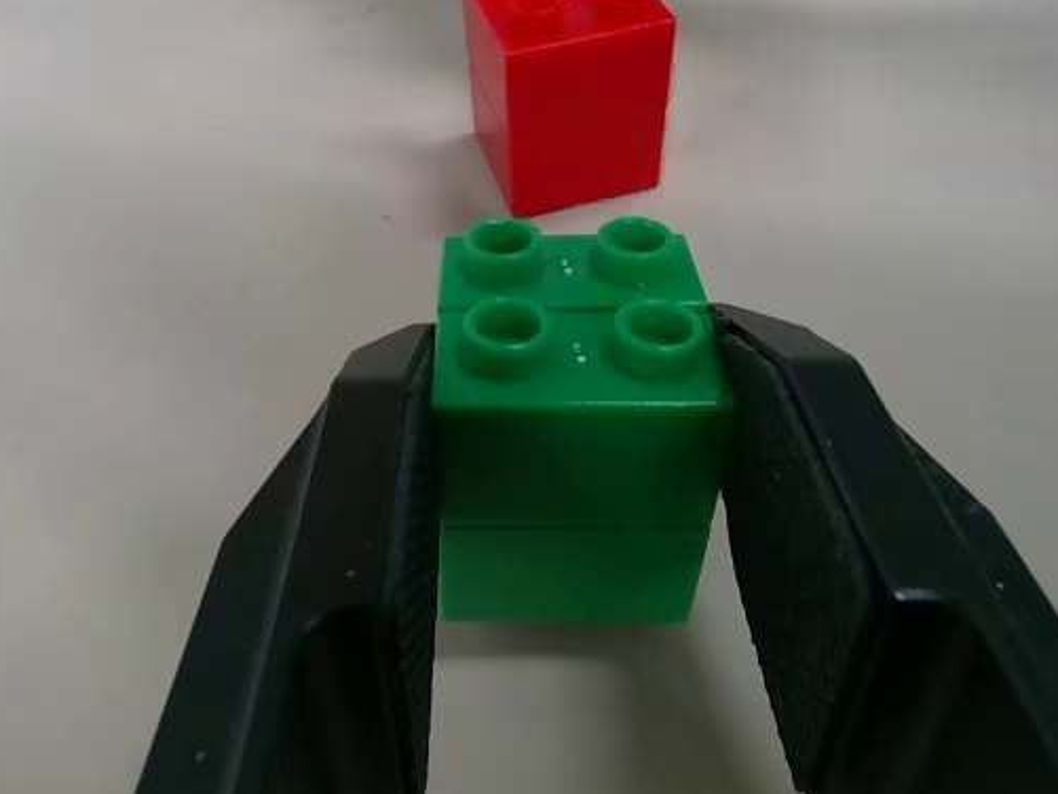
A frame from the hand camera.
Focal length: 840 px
Query: Measure longest side of the green cube at (x=577, y=425). Tell me briefly.
Result: The real-world length of the green cube at (x=577, y=425) comes to approximately 4.7 centimeters.
Query: Teleop here, how wide is the green cube at (x=577, y=425) so I can set the jaws? Tell me briefly.
Result: A gripper closing on the green cube at (x=577, y=425) needs an opening of about 2.9 centimeters.
Query: What depth does the camera see the green cube at (x=577, y=425) at? Tell me briefly.
Result: Along the camera's viewing axis, the green cube at (x=577, y=425) is 8.3 centimeters out.
